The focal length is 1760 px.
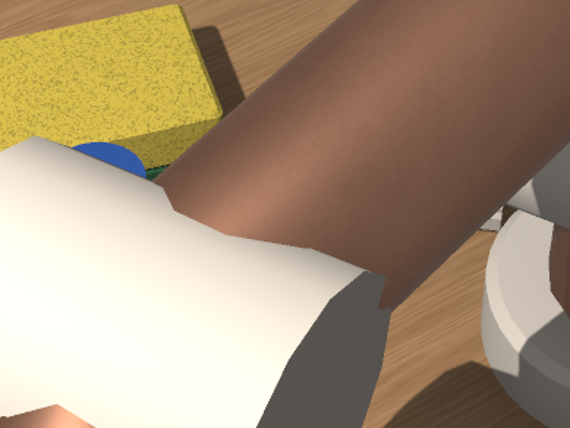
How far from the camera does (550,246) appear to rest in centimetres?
62.5

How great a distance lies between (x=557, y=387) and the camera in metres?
0.593

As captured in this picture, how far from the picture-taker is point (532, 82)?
40.7cm

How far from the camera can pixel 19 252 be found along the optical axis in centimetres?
37.9

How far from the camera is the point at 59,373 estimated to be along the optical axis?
1.213 ft

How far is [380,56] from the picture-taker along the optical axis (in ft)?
1.322

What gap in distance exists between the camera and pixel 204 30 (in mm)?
754

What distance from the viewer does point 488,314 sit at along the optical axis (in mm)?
618

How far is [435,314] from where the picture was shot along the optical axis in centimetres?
65.1
